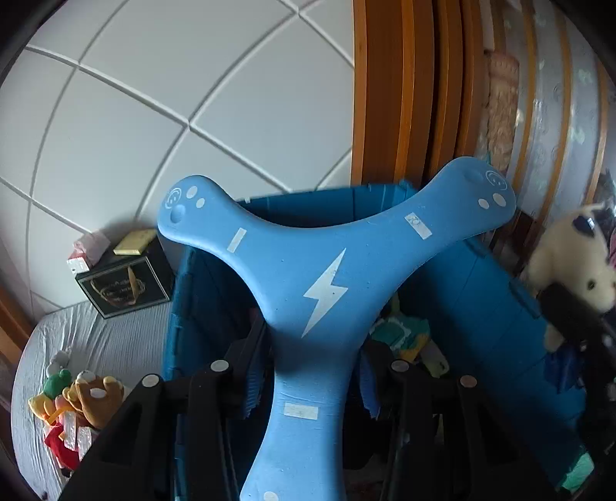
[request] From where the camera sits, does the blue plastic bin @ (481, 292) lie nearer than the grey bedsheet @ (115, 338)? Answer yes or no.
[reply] yes
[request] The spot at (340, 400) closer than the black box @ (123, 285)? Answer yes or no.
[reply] yes
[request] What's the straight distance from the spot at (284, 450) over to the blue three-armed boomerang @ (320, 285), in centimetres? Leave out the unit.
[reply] 7.4
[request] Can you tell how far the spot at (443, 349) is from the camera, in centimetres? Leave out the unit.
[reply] 34.8
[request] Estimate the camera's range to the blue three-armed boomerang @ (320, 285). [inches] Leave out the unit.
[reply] 3.9
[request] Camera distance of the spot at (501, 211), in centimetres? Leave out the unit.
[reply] 9.6
